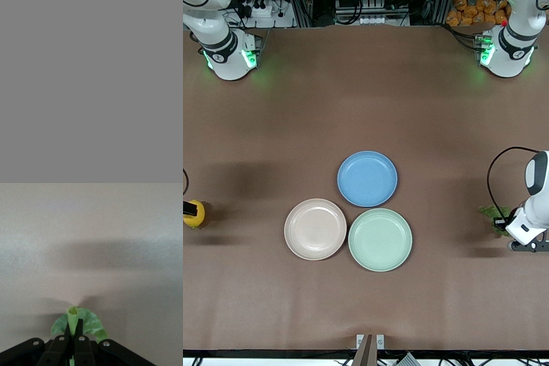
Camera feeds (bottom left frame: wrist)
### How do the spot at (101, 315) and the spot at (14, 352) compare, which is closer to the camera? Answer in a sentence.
The spot at (14, 352) sits closer.

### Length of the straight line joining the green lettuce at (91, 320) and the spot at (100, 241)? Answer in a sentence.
I'd say 3.3 inches.

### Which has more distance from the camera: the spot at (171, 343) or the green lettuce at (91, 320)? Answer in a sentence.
The spot at (171, 343) is the more distant one.

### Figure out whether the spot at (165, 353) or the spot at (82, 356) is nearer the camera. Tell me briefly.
The spot at (82, 356), it seems.

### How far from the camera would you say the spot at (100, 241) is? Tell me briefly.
6.2 inches or so.

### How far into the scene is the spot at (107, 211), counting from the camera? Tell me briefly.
6.0 inches, roughly.

